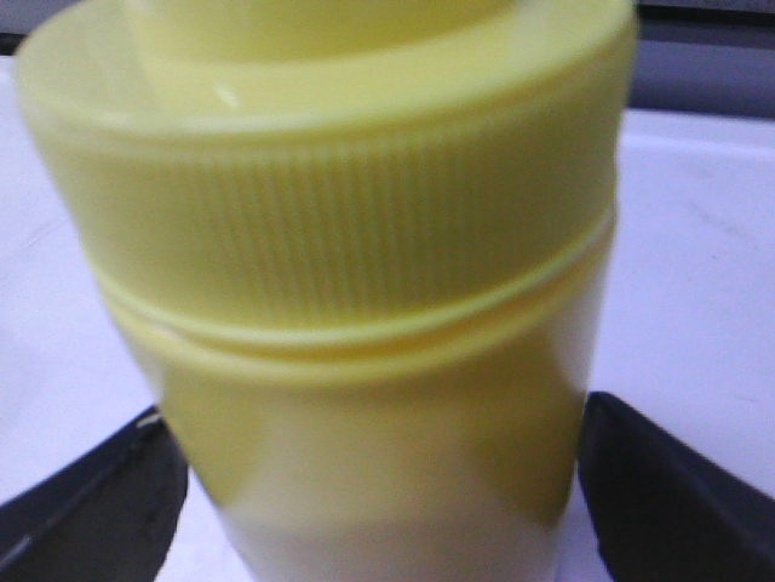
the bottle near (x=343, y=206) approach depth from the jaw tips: 7 centimeters
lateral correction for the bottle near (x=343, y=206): left
